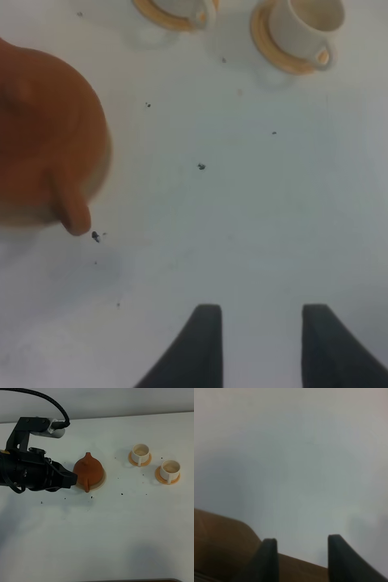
Which way is the teapot at (39,137) from the gripper, left or right?

left

Give the along-axis distance from the fingertip plane to the teapot at (39,137). I need it in inches. Digits only.

5.4

